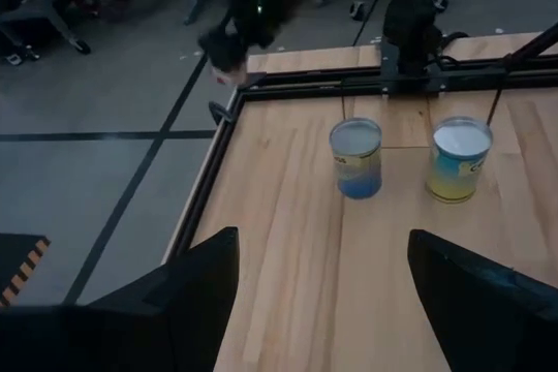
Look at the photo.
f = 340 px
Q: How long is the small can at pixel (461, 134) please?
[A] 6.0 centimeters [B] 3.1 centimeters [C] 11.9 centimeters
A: C
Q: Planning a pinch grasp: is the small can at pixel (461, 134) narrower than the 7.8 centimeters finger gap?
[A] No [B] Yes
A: B
